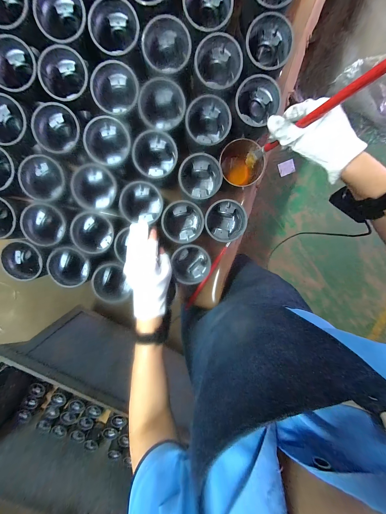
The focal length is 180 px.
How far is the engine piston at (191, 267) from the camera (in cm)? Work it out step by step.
Edges: (191, 244), (191, 285)
Real size ≈ 10.0 cm
Apparent size = 285 - 244 = 41 px
Distance = focal length · real size / apparent size = 180 · 10.0 / 41 = 43.9 cm
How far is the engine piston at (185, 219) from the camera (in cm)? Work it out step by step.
Edges: (182, 200), (182, 245)
Real size ≈ 10.4 cm
Apparent size = 245 - 200 = 45 px
Distance = focal length · real size / apparent size = 180 · 10.4 / 45 = 41.6 cm
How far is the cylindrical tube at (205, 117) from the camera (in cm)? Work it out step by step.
Edges: (208, 94), (208, 147)
Real size ≈ 11.4 cm
Apparent size = 147 - 94 = 53 px
Distance = focal length · real size / apparent size = 180 · 11.4 / 53 = 38.7 cm
